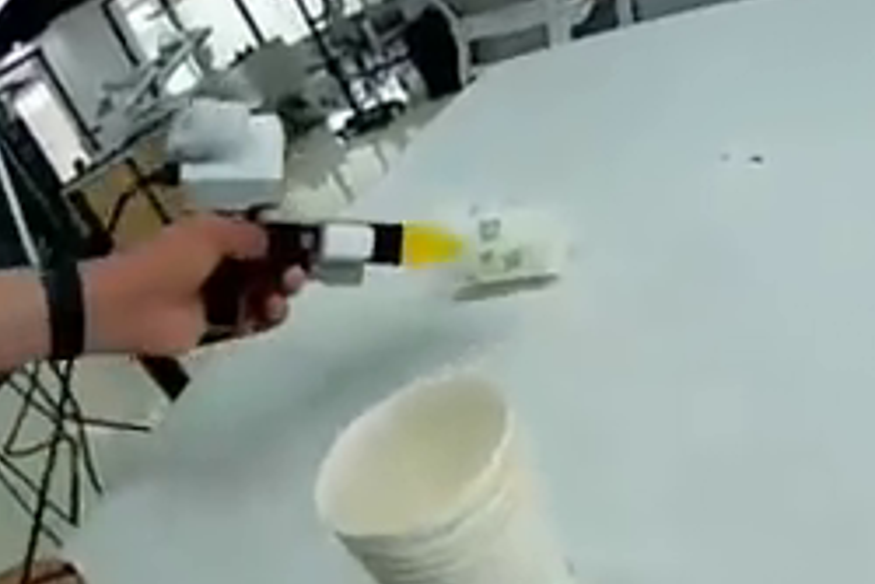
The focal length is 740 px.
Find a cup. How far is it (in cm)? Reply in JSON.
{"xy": [393, 487], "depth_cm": 26.6}
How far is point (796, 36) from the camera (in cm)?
75.4
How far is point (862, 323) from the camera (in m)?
0.356
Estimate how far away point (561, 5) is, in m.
1.917
